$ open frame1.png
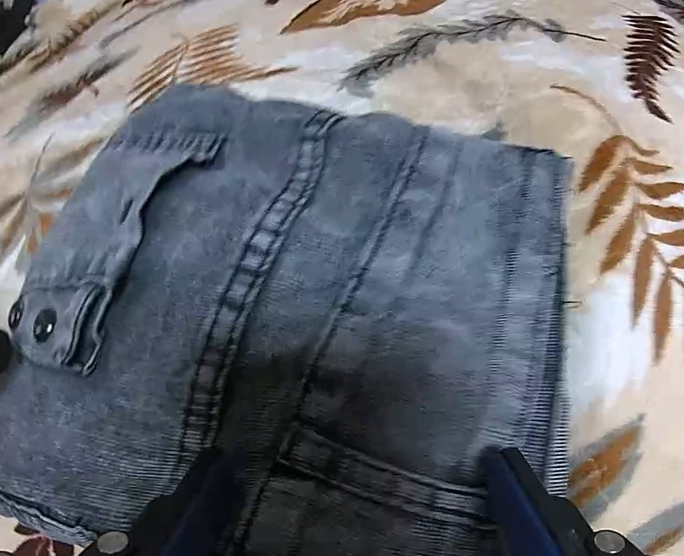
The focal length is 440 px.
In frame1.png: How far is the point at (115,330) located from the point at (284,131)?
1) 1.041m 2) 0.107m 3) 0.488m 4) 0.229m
2)
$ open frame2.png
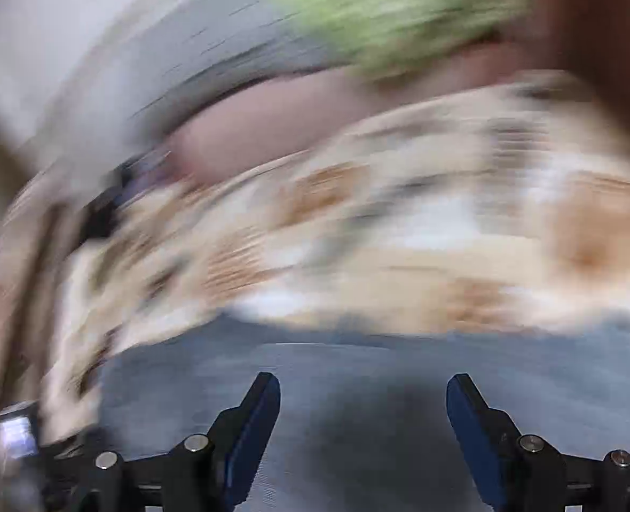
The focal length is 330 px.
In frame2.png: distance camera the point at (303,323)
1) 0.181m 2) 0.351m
2)
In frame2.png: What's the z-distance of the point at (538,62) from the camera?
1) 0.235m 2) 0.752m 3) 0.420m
3)
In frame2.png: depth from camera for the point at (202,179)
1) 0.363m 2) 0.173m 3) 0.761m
3)
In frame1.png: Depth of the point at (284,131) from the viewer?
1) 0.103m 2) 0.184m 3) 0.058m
2)
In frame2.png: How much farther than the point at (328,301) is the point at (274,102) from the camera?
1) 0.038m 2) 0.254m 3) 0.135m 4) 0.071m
2)
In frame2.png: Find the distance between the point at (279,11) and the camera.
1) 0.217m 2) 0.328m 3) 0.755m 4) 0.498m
4)
